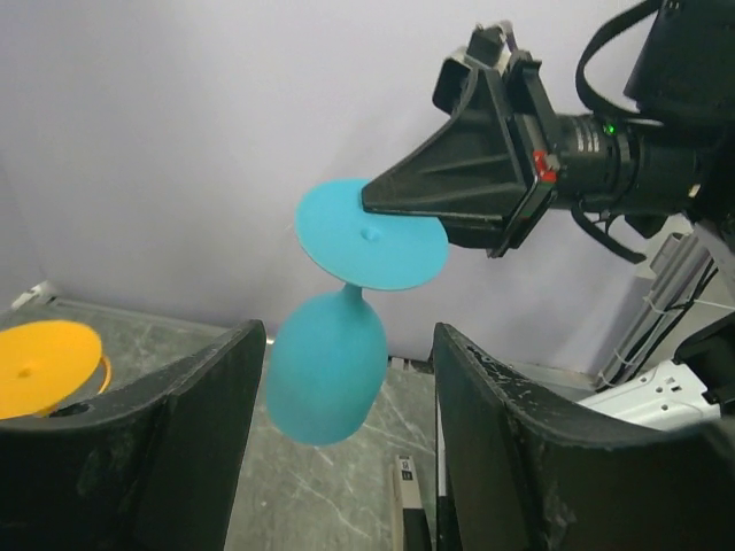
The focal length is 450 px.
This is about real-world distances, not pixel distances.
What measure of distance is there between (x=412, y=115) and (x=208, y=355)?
1.722 feet

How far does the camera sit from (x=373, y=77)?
1.816 feet

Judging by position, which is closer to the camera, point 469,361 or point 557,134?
point 469,361

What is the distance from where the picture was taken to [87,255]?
75.9cm

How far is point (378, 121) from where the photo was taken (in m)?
0.58

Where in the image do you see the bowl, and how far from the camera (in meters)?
[330,371], 0.265 meters

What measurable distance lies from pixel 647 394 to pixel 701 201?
238 millimetres

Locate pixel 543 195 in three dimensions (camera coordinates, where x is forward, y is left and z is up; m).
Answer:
(0.224, -0.089, 0.041)

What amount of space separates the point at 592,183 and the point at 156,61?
0.55 meters

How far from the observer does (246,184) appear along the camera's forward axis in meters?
0.65

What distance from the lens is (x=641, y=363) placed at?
2.318ft

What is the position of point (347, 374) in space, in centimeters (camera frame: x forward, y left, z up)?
(26.8, 1.1, -5.7)

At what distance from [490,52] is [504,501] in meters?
0.30

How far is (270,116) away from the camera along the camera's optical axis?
1.935 feet

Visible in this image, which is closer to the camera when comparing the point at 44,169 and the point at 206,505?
the point at 206,505

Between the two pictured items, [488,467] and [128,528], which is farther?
[488,467]

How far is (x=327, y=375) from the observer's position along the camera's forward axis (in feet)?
0.87

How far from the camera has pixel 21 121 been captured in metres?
0.63
